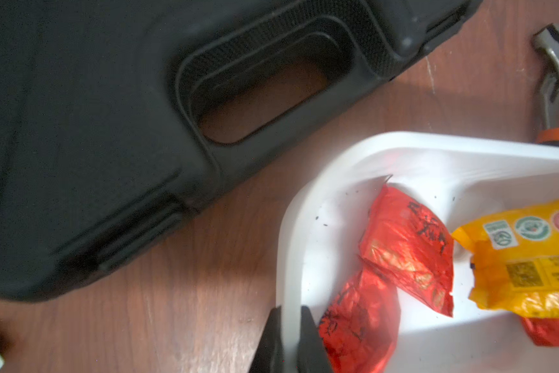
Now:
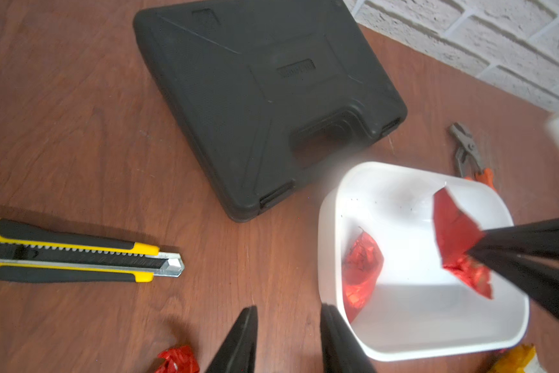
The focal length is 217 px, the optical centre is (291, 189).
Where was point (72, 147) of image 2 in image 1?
out of view
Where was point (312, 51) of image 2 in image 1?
out of view
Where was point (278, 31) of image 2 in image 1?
out of view
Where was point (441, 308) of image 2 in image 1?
[492, 348]
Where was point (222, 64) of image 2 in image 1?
out of view
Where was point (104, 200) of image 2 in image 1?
out of view
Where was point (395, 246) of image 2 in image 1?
hidden
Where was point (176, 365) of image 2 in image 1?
out of view
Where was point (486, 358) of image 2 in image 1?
out of view
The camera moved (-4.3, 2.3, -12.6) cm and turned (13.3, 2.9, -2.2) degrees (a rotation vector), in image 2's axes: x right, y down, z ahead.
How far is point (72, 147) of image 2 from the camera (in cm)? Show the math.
Same point in image 1: out of view, so can't triangulate
Depth ≈ 20.0 cm
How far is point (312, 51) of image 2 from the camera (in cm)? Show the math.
Same point in image 1: out of view, so can't triangulate
Depth ≈ 23.2 cm
